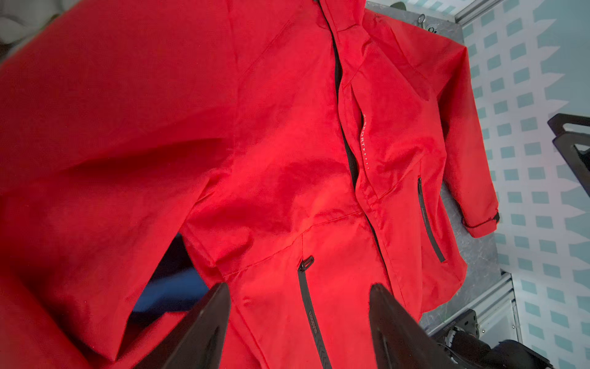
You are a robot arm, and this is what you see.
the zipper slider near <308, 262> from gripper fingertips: 19.5 cm
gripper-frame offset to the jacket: 2.6 cm to the left, 2.8 cm up, 18.1 cm forward
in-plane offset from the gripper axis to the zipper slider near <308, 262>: 1.5 cm to the right, 13.4 cm down
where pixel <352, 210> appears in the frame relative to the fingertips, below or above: Above
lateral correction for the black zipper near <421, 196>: Right
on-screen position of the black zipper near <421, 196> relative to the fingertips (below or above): Above
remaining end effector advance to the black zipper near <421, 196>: 30.7 cm
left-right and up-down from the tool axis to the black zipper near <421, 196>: 25.9 cm to the right, 13.7 cm down
